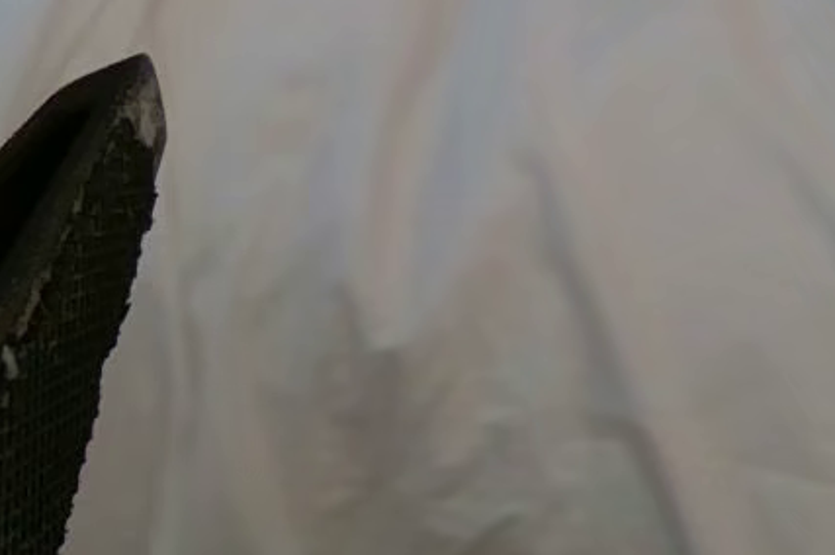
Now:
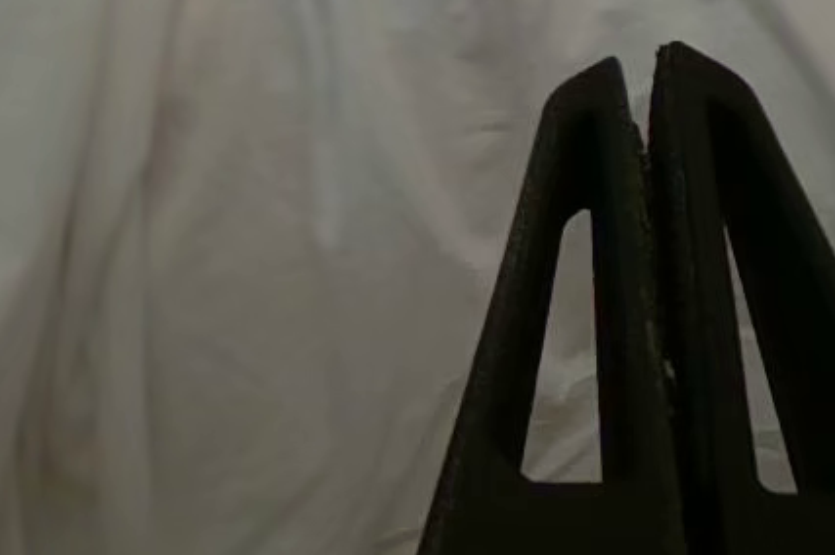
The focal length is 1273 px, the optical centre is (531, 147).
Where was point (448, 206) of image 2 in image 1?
out of view
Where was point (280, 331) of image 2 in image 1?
out of view
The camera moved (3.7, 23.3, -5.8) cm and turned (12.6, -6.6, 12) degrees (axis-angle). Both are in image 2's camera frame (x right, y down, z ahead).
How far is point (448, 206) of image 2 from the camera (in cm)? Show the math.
In image 1: out of view, so can't triangulate
Depth by eye ≈ 47.9 cm
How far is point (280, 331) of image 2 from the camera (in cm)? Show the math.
In image 1: out of view, so can't triangulate
Depth by eye ≈ 50.4 cm
